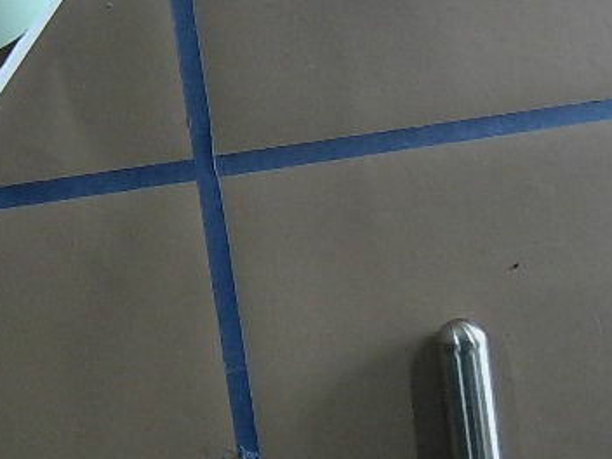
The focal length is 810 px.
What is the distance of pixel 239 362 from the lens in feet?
1.218

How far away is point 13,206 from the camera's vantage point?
1.180 feet

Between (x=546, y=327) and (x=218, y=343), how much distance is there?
153mm

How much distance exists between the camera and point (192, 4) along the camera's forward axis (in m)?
0.359

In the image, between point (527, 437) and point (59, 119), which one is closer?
point (59, 119)

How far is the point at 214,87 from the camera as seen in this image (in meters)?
0.362

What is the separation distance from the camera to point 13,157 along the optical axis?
0.358 meters

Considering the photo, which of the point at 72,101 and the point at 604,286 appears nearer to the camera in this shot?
the point at 72,101

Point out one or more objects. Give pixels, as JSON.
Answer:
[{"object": "wire cup rack", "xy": [47, 25]}]

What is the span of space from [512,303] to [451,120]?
90 millimetres

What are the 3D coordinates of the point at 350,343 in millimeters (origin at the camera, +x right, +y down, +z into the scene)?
(20, 52, 374)

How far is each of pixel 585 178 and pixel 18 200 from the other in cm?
25.9

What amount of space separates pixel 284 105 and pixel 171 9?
0.216ft

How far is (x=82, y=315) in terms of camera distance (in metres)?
0.364

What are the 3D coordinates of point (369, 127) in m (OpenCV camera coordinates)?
(0.029, -0.047, 0.368)

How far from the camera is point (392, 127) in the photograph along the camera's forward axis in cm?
36.9

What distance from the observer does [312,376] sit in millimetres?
374
